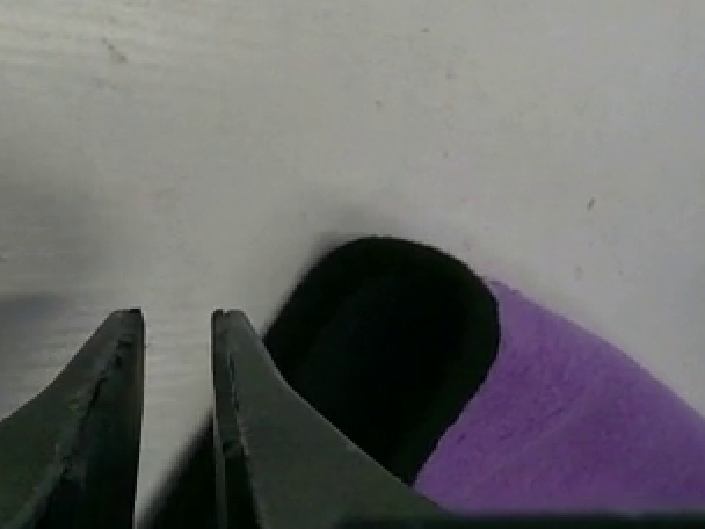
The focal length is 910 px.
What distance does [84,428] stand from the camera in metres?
0.094

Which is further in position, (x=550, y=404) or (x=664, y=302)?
(x=664, y=302)

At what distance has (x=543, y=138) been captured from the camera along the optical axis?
0.771 feet

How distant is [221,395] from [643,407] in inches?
7.64

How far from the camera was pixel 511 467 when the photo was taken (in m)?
0.246

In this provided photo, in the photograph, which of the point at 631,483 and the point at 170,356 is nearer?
the point at 170,356

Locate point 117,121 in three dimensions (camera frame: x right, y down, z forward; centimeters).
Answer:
(-4.4, -2.7, 16.4)

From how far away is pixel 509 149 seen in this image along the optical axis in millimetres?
228

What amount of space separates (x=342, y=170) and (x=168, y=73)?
0.154 feet

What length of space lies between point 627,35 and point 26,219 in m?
0.169

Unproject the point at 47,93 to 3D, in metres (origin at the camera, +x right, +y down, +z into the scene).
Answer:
(-0.055, -0.030, 0.155)

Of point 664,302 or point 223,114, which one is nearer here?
point 223,114

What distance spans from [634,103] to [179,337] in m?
0.145

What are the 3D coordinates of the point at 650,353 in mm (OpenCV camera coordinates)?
(85, 25, 277)

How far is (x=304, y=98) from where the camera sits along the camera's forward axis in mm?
189

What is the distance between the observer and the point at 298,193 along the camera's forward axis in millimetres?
192

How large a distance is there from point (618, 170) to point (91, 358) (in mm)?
178

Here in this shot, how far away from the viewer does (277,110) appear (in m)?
0.185

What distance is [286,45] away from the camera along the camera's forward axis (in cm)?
18.4

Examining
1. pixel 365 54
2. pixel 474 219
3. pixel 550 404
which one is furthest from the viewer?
pixel 550 404

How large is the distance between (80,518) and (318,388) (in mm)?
121

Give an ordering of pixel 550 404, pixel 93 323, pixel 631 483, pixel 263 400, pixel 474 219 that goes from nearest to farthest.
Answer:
pixel 263 400, pixel 93 323, pixel 474 219, pixel 550 404, pixel 631 483

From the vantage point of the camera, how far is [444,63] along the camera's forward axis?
21.1cm
